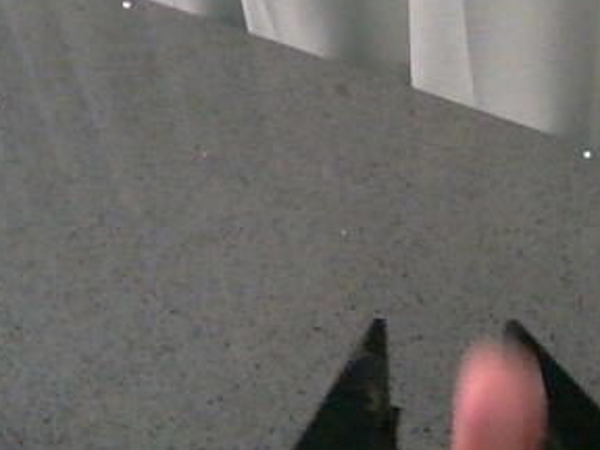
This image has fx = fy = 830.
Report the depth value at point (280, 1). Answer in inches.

That's 24.2 in.

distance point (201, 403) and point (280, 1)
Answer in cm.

Around 32.8 cm.

